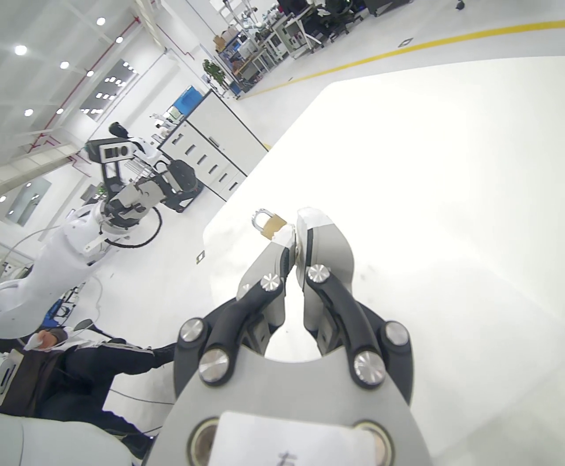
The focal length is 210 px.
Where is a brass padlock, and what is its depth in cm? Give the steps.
Location: (265, 228)
Edge pixels: (258, 230), (274, 214)
Apparent size = √((274 − 258)² + (230 − 214)²) = 23 px
Actual size ≈ 4.1 cm
Distance = focal length × actual size ÷ apparent size = 210 × 4.1 ÷ 23 = 37.4 cm
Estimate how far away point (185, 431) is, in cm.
4.5
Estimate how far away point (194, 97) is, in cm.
220.7
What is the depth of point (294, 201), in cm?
40.4
